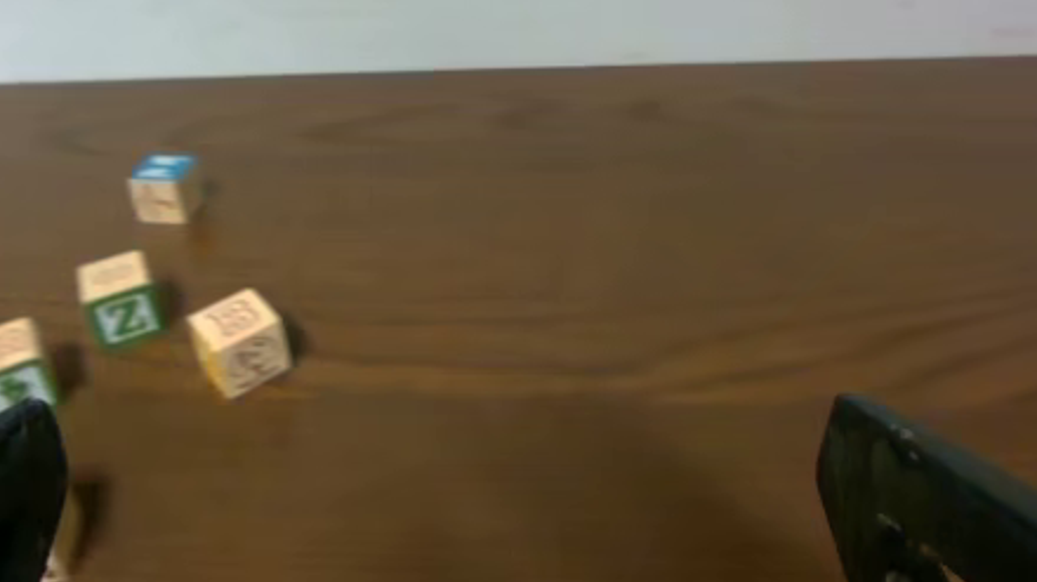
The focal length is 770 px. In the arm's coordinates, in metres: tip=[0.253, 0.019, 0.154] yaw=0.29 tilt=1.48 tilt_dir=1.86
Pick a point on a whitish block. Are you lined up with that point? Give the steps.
Whitish block: pixel (241, 349)
Where the gripper would land if lowered straight down: below the picture
Gap right in the picture: about -0.090 m
Gap up in the picture: about 0.178 m
Picture right, in the arm's axes = (cos(yaw), sin(yaw)) = (cos(0.29), sin(0.29)) = (0.958, 0.286)
Picture up, in the arm's axes = (-sin(yaw), cos(yaw)) = (-0.286, 0.958)
Move = gap right * picture right + gap up * picture up = -0.090 * (0.958, 0.286) + 0.178 * (-0.286, 0.958) = (-0.137, 0.145) m
Goal = tip + move = (0.253, 0.019) + (-0.137, 0.145) = (0.116, 0.164) m
Length of the move = sqrt((-0.137)^2 + 0.145^2) = 0.199 m
Lined up (within 0.02 m)? 0.199 >= 0.02, so no
